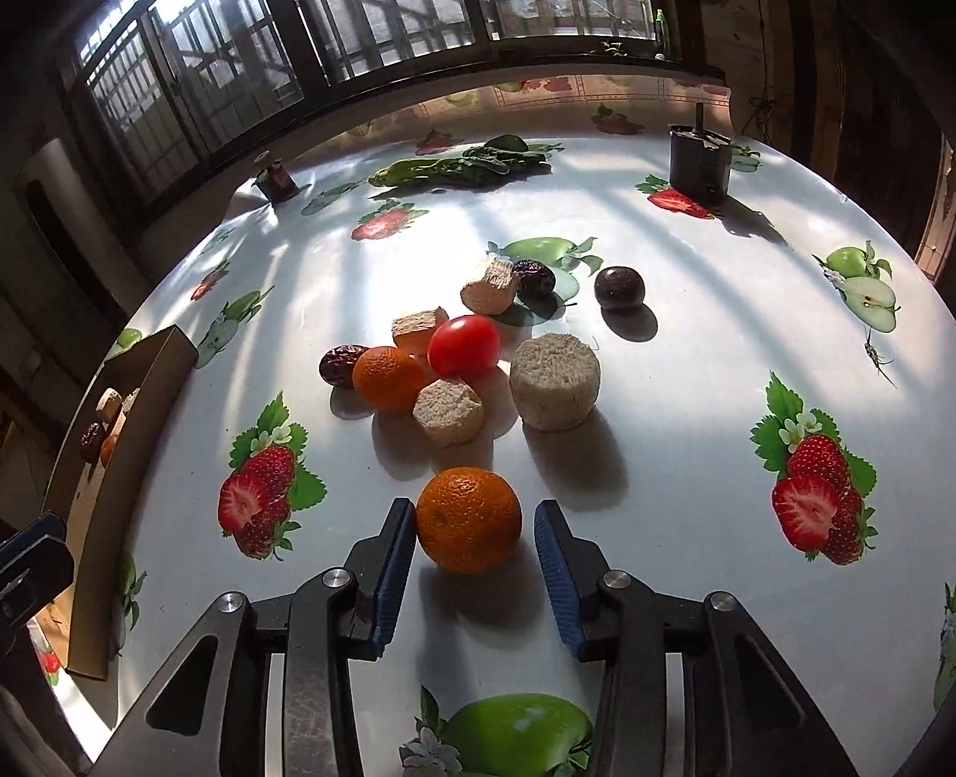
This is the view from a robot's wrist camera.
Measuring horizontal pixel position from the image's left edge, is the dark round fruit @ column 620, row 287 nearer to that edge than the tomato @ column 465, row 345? no
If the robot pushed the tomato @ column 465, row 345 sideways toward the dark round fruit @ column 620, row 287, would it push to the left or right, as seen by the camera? right
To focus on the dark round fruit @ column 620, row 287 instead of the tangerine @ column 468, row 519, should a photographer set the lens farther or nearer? farther
